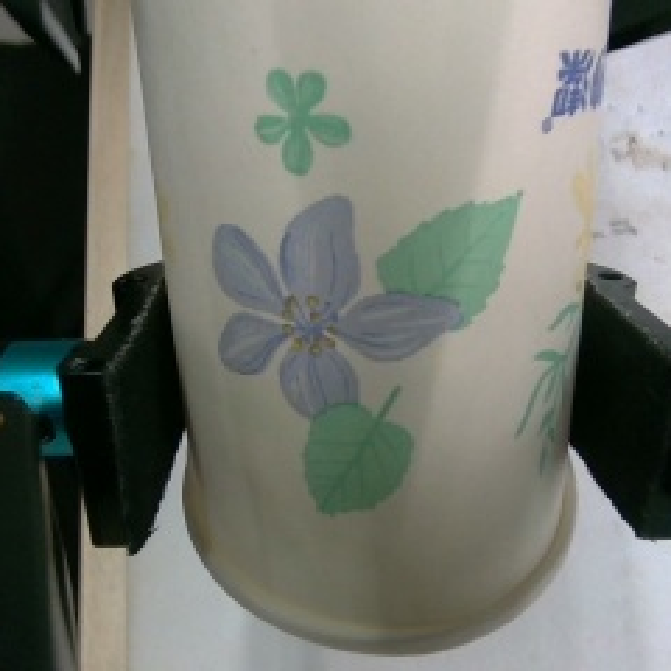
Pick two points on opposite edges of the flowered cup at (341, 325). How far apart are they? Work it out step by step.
True size ≈ 5.6 cm
Edges: (174, 325), (577, 325)
Apparent size = 577 - 174 = 403 px
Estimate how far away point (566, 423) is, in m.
0.091
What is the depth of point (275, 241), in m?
0.070
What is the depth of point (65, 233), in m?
0.315
